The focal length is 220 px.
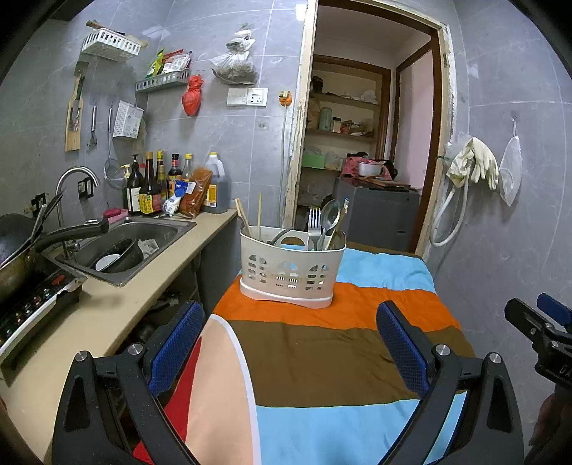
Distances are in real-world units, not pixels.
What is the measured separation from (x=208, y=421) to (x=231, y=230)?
0.872m

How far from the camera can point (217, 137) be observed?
0.835 metres

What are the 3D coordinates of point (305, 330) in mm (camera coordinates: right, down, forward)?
(31, 148, 345)

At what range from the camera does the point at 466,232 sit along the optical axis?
2.521 feet

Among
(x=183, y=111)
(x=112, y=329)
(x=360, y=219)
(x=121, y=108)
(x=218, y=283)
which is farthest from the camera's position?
(x=360, y=219)

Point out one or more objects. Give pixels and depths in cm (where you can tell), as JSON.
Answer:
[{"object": "counter", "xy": [107, 315], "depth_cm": 28.4}, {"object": "large spoon", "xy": [329, 216], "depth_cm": 39.2}, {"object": "doorway", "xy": [361, 150], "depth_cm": 201.0}, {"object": "sink", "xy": [122, 246]}, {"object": "pan", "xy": [24, 245]}, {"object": "white slotted utensil caddy", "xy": [287, 273], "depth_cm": 37.5}]

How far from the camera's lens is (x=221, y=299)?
0.413m

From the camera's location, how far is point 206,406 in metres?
0.198

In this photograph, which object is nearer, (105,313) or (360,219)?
(105,313)

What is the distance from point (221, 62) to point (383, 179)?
4.091 feet

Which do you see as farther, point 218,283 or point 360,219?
point 360,219

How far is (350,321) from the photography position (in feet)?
1.225

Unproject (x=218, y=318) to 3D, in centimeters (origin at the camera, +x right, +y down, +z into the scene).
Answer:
(-12.3, 13.8, 36.7)

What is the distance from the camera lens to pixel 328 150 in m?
2.054

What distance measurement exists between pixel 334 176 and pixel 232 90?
1.465 meters

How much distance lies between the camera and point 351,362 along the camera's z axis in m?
0.281

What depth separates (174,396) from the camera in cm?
19.9

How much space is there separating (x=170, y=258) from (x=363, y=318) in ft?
1.552
